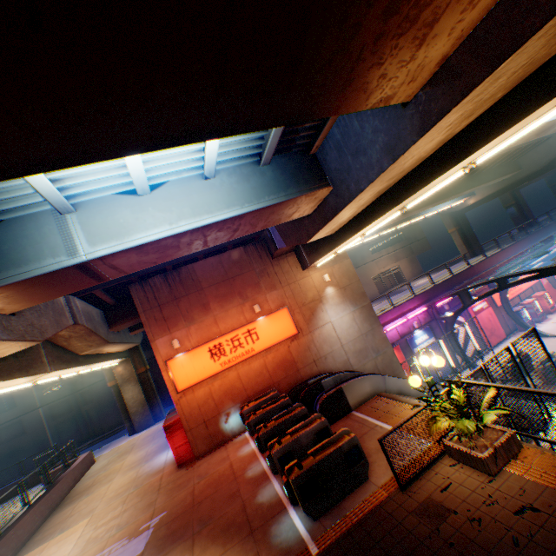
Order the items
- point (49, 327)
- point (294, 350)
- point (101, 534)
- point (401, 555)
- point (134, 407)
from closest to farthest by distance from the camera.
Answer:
point (401, 555)
point (49, 327)
point (101, 534)
point (294, 350)
point (134, 407)

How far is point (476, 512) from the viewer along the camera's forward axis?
16.5ft

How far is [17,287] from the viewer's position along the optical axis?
6301mm

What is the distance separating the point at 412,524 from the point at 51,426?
39.9 meters

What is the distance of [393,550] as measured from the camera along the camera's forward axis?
5016mm

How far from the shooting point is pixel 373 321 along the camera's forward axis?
671 inches

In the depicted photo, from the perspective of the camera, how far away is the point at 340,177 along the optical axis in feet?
27.6

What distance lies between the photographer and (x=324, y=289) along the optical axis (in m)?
16.6

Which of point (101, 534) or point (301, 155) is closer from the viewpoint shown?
point (301, 155)

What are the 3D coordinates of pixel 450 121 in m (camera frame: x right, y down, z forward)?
(3.46, -3.15, 5.58)

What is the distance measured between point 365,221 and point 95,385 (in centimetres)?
3668

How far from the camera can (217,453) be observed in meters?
12.4

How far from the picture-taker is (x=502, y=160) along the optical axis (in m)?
28.0

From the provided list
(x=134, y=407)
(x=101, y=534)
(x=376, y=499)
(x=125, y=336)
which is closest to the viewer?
(x=376, y=499)

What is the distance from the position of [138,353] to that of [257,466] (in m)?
19.4

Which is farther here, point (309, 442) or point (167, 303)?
point (167, 303)

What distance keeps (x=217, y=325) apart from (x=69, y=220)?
8.90 m

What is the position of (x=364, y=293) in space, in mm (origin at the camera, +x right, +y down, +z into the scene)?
(5378, 946, 17297)

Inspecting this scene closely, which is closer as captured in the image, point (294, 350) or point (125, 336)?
point (294, 350)

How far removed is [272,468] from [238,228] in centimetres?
738

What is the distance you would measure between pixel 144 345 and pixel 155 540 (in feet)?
101

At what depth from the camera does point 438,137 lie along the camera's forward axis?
6.21m

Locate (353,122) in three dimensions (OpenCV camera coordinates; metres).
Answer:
(1.95, -4.03, 7.23)
